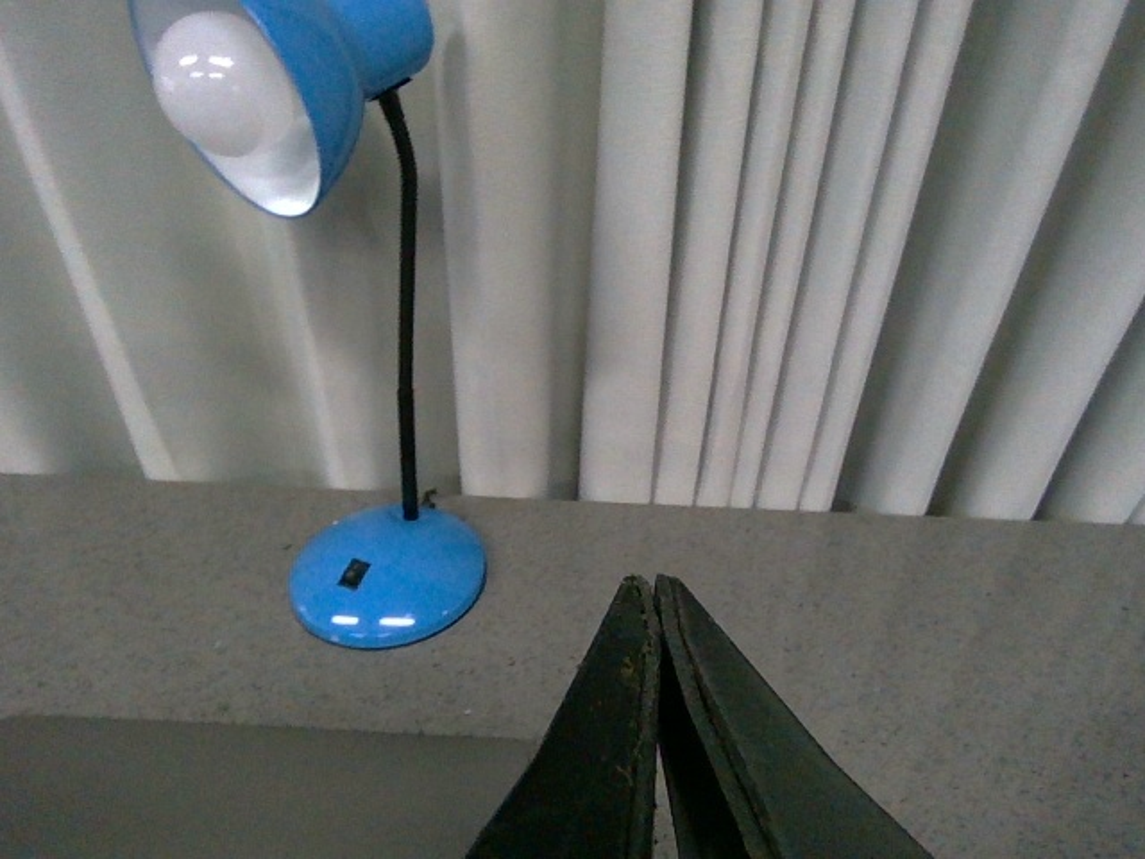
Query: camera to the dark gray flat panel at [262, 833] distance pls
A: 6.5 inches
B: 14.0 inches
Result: B
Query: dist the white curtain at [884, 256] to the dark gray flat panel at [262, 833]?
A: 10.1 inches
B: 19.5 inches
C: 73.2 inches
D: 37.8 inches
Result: B
